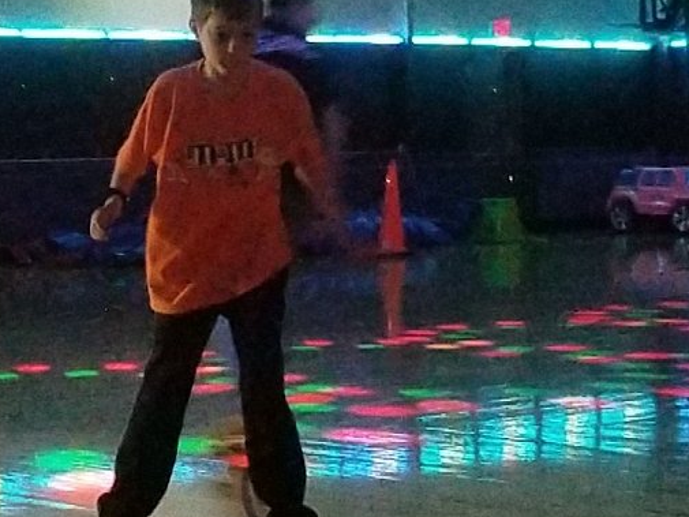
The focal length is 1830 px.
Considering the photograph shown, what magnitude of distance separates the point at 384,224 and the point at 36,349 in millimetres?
7703

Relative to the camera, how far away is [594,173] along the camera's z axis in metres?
21.2

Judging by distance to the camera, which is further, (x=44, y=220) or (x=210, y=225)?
(x=44, y=220)

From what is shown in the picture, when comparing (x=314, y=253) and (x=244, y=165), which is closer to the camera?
(x=244, y=165)

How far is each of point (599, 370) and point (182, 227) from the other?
164 inches

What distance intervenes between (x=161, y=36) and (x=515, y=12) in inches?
215

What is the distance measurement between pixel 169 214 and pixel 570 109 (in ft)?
58.6

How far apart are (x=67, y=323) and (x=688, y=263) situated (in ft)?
20.3

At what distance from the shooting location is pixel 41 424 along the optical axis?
6.33 meters

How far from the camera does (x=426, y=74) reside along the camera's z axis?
763 inches

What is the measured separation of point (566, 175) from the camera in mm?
20826

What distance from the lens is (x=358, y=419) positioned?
6.38m

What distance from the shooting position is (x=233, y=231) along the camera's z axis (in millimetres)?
3764

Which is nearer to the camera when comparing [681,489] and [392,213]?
[681,489]

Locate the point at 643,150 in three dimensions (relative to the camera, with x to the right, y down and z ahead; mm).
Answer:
(3568, -1292, 22071)

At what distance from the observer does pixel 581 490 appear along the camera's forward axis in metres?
4.88

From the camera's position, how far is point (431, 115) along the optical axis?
19.6 metres

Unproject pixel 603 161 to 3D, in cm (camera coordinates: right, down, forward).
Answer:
(300, -113, 2138)

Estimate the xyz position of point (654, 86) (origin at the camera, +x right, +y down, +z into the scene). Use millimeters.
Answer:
(3747, -2085, 22346)

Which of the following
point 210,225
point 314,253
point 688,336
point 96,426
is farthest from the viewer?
point 314,253

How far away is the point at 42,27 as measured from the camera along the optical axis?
51.5 feet

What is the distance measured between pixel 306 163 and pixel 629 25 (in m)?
18.4

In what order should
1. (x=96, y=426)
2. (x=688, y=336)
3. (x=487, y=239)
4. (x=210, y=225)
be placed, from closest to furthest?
(x=210, y=225) < (x=96, y=426) < (x=688, y=336) < (x=487, y=239)
